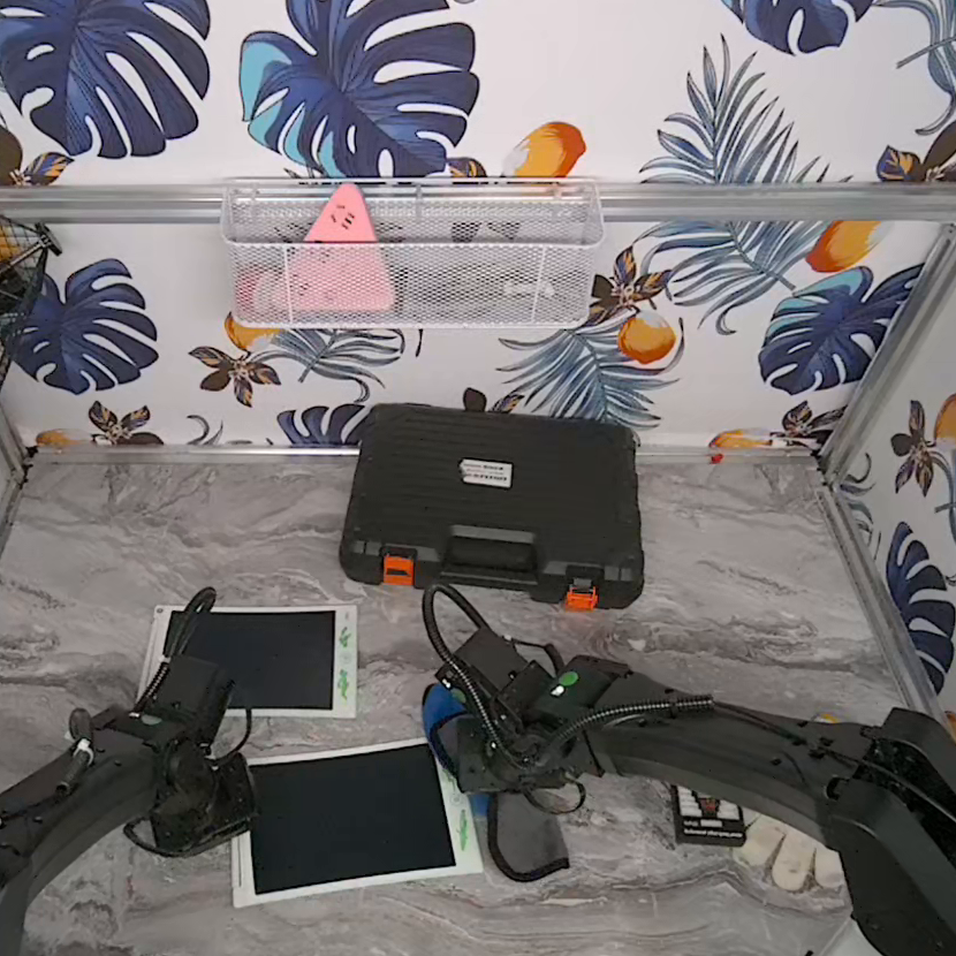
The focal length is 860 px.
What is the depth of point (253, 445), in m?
1.285
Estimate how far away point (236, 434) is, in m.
1.276
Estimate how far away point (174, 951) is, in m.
0.826
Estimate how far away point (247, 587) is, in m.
1.096
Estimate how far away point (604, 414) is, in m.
1.241
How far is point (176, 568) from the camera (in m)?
1.117
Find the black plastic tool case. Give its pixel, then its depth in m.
(468, 498), 1.109 m
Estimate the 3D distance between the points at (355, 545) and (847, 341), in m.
0.706
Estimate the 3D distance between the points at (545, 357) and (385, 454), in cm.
25.2
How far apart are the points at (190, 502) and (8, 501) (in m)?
0.285
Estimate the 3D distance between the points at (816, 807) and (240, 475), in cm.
90.0
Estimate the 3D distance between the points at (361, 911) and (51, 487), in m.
0.722
